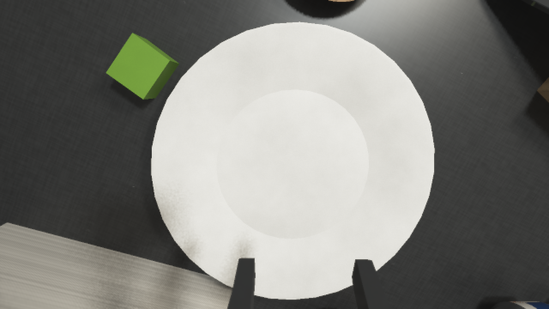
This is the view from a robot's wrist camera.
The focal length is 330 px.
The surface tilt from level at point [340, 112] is 0°.
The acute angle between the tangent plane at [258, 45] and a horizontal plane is 20°.
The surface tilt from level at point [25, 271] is 90°.
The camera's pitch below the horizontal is 78°.
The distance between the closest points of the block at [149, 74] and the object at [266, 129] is 1.1 centimetres.
